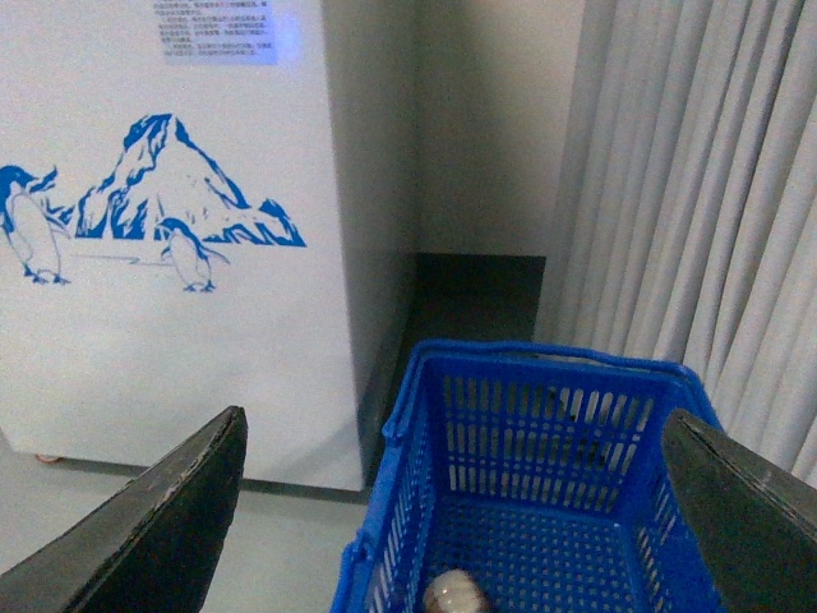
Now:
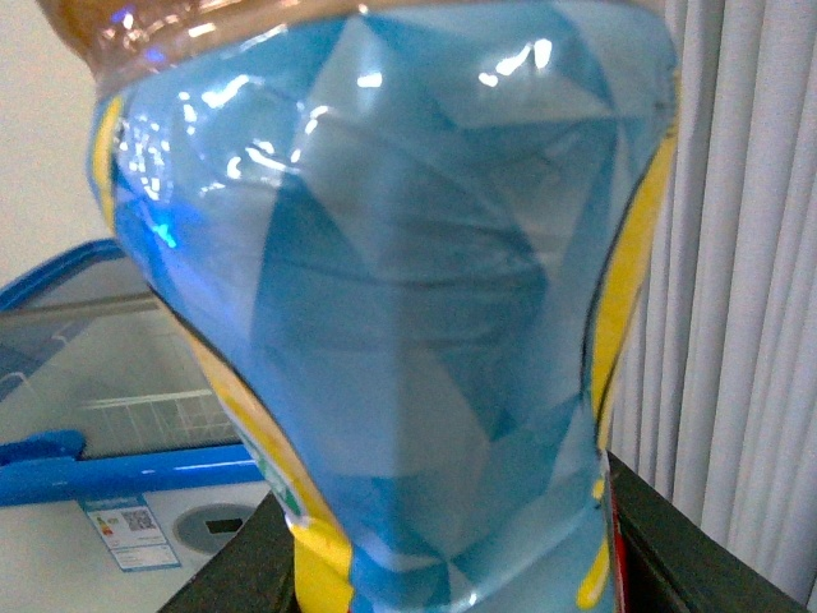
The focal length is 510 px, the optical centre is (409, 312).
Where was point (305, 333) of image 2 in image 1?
out of view
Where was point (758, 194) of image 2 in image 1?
out of view
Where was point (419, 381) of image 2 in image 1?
out of view
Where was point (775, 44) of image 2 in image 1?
out of view
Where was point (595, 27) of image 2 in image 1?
out of view
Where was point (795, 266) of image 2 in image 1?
out of view
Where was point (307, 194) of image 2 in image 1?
out of view
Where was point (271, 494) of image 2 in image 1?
on the gripper
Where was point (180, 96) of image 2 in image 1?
out of view
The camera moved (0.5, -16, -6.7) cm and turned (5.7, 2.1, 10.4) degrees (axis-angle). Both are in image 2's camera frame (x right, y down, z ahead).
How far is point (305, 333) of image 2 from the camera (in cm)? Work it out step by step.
In image 1: out of view, so can't triangulate
Depth ~ 5.7 cm
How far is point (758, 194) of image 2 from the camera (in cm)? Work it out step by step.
In image 1: out of view, so can't triangulate
Depth ~ 37.8 cm
